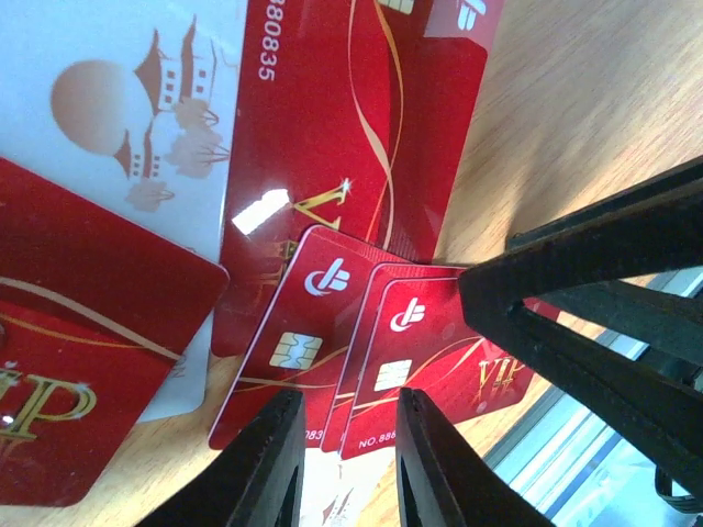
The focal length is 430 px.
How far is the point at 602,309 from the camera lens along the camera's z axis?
11.0 cm

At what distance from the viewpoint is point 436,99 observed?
0.291ft

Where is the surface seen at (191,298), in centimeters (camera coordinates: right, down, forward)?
(-2.8, 0.7, 7.6)

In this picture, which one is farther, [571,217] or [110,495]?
[571,217]

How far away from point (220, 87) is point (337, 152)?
24 millimetres

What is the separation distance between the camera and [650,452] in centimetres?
7.5

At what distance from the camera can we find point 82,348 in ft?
0.228

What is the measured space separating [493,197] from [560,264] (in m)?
0.036

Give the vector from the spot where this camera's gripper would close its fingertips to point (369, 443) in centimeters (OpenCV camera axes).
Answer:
(0.5, 1.8, 2.6)

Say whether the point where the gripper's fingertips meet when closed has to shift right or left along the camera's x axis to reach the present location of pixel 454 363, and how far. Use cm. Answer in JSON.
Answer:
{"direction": "right", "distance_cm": 3.1}

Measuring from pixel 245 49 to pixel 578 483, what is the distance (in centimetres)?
27.0

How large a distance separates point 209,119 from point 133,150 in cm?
1.2

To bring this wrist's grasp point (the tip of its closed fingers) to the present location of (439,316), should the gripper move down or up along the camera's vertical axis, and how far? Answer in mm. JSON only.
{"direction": "up", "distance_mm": 19}

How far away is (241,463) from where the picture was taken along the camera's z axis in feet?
0.203

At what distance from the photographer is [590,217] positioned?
0.340ft

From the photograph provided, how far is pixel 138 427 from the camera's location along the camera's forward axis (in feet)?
0.266

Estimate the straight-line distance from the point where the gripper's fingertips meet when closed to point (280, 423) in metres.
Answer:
0.023

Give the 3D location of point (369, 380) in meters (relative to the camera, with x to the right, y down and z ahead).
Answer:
(0.006, 0.031, 0.110)

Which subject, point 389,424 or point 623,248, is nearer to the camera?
point 623,248

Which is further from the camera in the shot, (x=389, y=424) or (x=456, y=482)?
(x=389, y=424)

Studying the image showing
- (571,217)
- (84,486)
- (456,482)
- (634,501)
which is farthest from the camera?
(634,501)

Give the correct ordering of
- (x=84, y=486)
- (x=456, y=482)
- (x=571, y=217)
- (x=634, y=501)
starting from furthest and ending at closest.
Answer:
(x=634, y=501), (x=571, y=217), (x=84, y=486), (x=456, y=482)

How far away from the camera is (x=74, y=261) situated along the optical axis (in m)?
0.064

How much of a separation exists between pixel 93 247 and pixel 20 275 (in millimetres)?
10

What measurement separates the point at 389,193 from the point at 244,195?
0.032 meters

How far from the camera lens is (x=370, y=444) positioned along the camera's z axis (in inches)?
4.79

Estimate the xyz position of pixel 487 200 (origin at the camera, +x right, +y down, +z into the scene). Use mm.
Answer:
(36, -15, 110)
